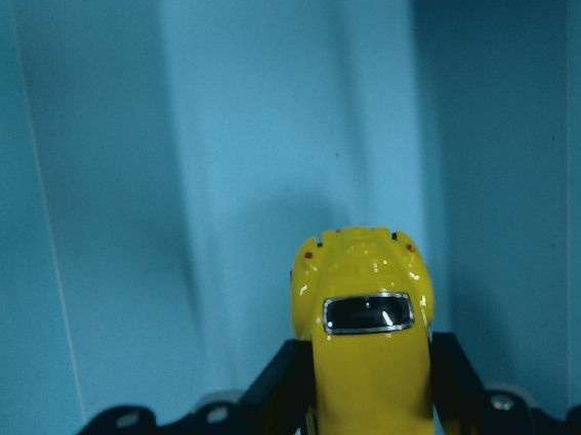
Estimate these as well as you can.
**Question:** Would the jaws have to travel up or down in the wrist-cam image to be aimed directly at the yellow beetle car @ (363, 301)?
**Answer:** up

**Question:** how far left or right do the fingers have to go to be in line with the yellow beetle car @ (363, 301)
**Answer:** 2 mm to the left

